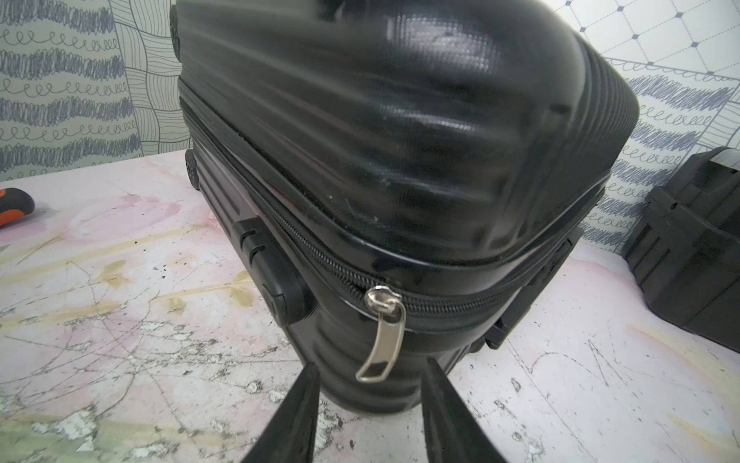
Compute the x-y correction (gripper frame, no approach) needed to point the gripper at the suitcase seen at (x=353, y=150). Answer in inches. left 0.2 in / up 2.8 in
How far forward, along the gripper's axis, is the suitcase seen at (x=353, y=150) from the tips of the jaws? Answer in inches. 0.8 in
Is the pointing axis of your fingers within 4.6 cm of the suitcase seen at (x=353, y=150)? no
